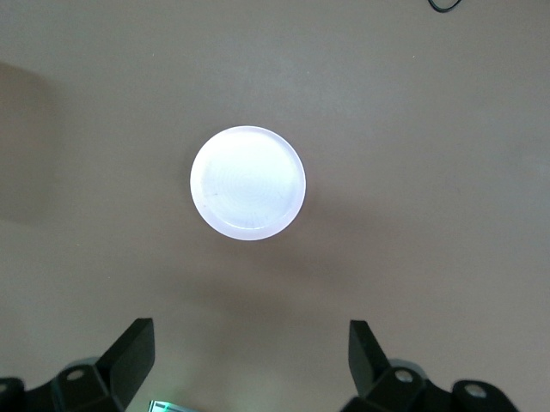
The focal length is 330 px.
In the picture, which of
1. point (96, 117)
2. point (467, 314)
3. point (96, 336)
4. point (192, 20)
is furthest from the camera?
point (96, 336)

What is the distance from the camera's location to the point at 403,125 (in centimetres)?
51.6

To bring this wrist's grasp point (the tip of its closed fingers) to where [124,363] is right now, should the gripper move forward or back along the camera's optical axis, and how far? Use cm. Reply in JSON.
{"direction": "back", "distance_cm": 4.4}

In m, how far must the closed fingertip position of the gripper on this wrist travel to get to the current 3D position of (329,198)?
0.401

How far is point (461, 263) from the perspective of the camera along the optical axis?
560mm

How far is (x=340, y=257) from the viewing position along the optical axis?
56.7cm

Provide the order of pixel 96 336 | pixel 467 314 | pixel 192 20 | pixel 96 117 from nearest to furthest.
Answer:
pixel 192 20 → pixel 96 117 → pixel 467 314 → pixel 96 336

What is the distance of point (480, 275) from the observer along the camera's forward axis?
0.564m

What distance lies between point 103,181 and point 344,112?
1.348 feet

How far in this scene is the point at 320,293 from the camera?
0.583 metres

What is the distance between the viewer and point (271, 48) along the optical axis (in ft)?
1.636

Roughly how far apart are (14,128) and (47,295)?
0.301 metres

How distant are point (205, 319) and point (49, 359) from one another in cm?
32.6

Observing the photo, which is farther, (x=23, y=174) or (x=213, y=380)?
(x=213, y=380)

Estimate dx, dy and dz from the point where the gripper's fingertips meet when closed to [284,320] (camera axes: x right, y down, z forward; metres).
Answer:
(0.023, 0.144, 0.435)

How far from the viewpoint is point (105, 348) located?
0.629 m

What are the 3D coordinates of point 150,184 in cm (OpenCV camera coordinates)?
(-21.1, -3.8, 55.4)

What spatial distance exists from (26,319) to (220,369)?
1.239ft

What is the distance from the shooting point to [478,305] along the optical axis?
576mm

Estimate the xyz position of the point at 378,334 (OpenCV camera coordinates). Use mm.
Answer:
(183, 229, 596)

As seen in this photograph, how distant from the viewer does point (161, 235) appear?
57.3 cm

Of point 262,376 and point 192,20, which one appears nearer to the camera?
point 192,20

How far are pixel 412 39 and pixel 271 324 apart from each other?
0.520 m

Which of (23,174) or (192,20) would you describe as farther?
(23,174)

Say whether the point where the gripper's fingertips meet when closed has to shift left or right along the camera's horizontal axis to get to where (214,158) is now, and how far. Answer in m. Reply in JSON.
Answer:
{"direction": "left", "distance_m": 0.089}

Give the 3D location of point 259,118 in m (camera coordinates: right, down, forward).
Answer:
(-0.027, -0.139, 0.523)

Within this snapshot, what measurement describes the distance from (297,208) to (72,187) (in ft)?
1.255
